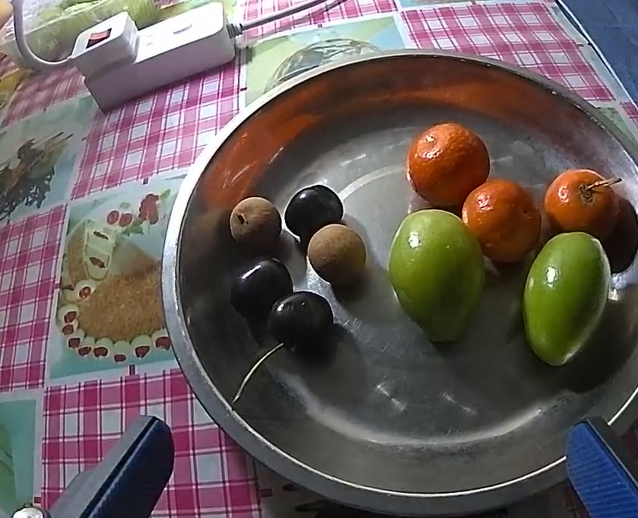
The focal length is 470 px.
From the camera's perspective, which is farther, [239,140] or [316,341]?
[239,140]

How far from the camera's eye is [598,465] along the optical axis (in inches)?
3.14

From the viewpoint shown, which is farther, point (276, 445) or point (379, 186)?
point (379, 186)

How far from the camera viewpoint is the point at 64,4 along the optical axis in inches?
15.24

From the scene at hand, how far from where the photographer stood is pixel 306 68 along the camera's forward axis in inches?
11.77

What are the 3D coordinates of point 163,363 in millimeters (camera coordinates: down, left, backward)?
(49, 75, -210)

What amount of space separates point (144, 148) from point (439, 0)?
0.804 feet

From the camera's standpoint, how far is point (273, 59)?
1.017ft

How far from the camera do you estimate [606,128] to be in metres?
0.195

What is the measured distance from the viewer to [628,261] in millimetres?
181

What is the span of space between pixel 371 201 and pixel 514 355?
0.104m

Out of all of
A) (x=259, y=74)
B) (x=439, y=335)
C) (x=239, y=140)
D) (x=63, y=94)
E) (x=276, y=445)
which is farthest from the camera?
(x=63, y=94)

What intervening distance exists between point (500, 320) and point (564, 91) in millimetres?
128

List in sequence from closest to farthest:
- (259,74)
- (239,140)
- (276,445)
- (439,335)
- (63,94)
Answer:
(276,445) < (439,335) < (239,140) < (259,74) < (63,94)

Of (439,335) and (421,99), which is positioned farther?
(421,99)

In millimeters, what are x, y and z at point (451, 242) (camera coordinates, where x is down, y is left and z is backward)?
(-7, -50, -173)

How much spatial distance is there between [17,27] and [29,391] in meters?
0.252

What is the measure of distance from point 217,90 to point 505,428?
272 millimetres

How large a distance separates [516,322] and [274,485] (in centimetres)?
12.5

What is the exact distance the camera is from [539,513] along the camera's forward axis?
0.481ft

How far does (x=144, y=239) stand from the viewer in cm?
24.9

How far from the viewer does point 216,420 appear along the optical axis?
160 millimetres

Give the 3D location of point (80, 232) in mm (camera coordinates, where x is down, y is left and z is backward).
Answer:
(-18, 148, -261)
